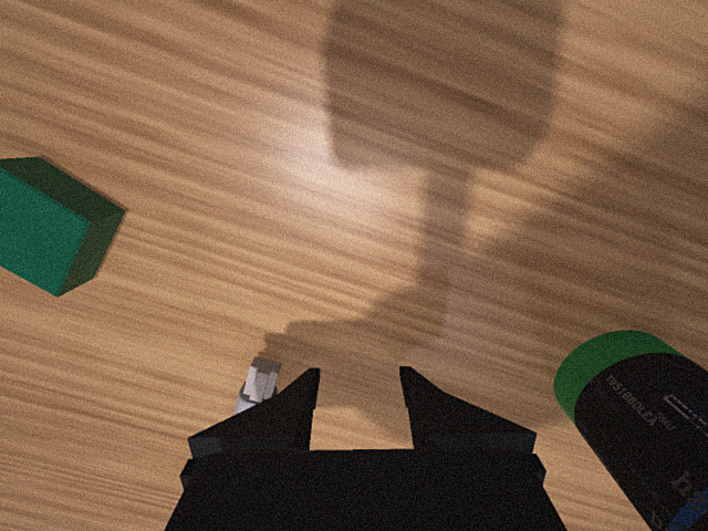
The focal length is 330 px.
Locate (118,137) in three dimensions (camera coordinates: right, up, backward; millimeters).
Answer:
(-80, 43, -110)

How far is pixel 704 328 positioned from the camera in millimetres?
131

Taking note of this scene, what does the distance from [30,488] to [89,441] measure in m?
0.056

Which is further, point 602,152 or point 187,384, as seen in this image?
point 187,384

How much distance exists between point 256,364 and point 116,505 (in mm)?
139

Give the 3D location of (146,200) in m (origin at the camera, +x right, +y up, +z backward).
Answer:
(-0.075, 0.023, -0.118)

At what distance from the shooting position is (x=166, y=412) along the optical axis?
155mm

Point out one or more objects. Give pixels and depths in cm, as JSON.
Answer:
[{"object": "plug", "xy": [258, 384], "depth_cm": 13.1}, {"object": "block", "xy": [52, 225], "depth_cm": 10.3}]

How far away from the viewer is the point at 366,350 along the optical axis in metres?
0.139

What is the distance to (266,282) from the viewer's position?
12.9cm

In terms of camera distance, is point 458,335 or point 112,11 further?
point 458,335

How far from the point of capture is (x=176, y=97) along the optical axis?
4.16 inches

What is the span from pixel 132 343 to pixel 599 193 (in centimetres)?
19.2

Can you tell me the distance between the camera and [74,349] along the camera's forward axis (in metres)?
0.143

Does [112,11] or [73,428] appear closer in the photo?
[112,11]

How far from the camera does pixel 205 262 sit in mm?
126

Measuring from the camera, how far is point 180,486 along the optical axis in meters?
0.174

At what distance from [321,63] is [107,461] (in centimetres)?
21.3
